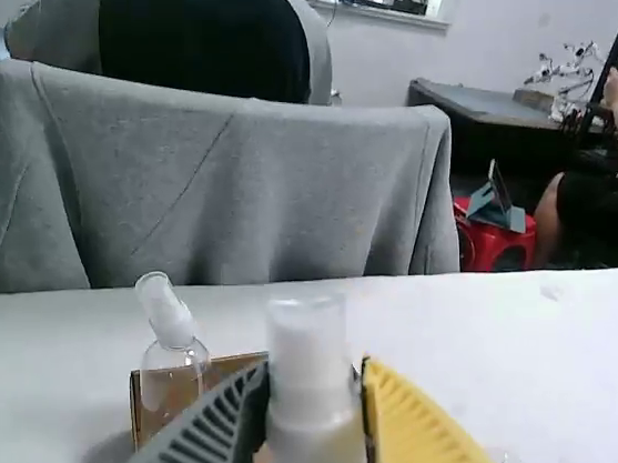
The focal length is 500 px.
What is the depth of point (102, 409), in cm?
38.2
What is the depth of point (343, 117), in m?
0.515
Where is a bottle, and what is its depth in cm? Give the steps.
Position in the image: (174, 376)
Edges: (143, 354), (208, 352)
Span in pixels = √((208 − 143)² + (354 − 352)²) = 65 px
Actual span ≈ 3.9 cm
Depth = focal length × actual span / span in pixels = 500 × 3.9 / 65 = 30.0 cm
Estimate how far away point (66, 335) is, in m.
0.449
